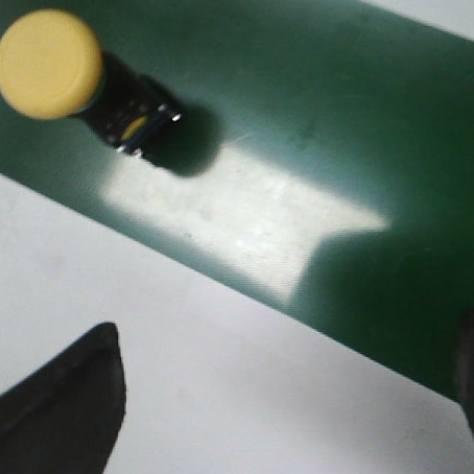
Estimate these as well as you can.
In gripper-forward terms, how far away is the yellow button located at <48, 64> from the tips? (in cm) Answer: 7.5 cm
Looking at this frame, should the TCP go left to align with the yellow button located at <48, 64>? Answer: yes
